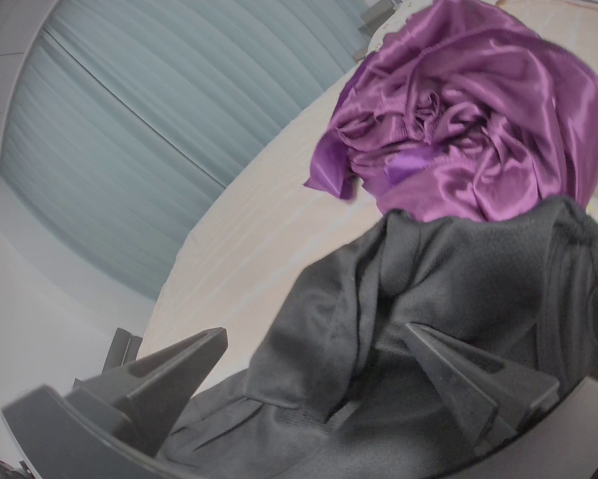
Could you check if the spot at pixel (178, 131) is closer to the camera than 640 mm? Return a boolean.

false

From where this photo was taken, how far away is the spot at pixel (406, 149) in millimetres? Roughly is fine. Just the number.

122

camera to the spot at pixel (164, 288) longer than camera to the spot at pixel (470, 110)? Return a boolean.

true

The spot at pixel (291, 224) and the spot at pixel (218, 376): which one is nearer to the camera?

spot at pixel (218, 376)

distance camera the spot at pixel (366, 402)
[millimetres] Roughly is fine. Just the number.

79

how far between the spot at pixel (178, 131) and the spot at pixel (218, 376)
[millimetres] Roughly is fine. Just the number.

1450

